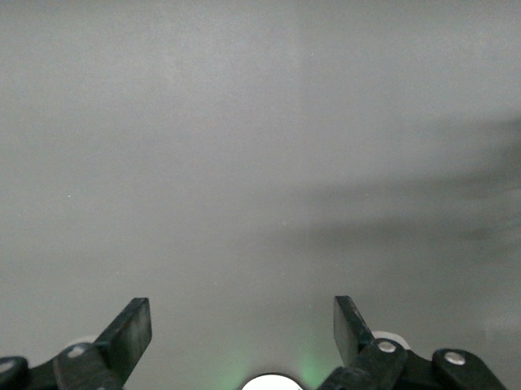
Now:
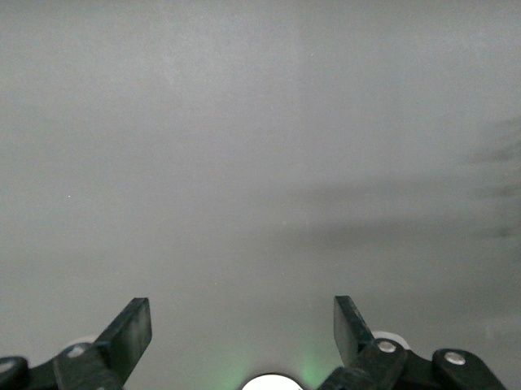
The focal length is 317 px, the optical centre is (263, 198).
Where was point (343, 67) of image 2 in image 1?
[344, 68]
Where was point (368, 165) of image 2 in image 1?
[368, 165]
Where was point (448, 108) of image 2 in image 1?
[448, 108]
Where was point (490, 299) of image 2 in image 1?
[489, 299]
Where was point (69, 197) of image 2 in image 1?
[69, 197]
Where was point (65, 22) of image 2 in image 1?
[65, 22]
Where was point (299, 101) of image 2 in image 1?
[300, 102]
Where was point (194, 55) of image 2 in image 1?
[194, 55]
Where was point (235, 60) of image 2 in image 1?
[235, 60]
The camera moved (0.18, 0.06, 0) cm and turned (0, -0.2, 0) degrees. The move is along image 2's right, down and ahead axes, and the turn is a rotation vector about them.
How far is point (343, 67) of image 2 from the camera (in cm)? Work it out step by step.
In image 1: (344, 68)
Lens distortion: small
Corrected for the turn = (344, 68) rotated by (0, 0.2, 0) degrees = (345, 68)
Shift in x = 345 - 343 = 2 px, too small to triangulate
Depth ~ 51.0 cm
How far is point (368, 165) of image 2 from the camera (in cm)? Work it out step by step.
In image 1: (368, 165)
Lens distortion: small
Corrected for the turn = (368, 165) rotated by (0, 0.2, 0) degrees = (369, 165)
Shift in x = 369 - 368 = 1 px, too small to triangulate
Depth ~ 55.1 cm
